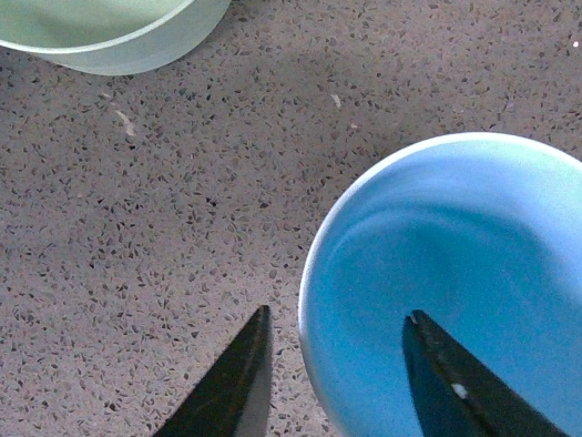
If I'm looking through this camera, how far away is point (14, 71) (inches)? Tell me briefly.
Looking through the camera, point (14, 71) is about 7 inches away.
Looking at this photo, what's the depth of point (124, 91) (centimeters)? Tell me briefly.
The distance between the lens and point (124, 91) is 18 centimeters.
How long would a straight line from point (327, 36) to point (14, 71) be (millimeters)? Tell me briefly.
distance from point (327, 36) to point (14, 71) is roughly 130 millimeters
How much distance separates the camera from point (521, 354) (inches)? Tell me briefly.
From the lens, point (521, 354) is about 5 inches away.
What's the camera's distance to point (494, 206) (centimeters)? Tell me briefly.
Point (494, 206) sits 12 centimeters from the camera.
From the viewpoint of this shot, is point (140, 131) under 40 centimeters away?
Yes
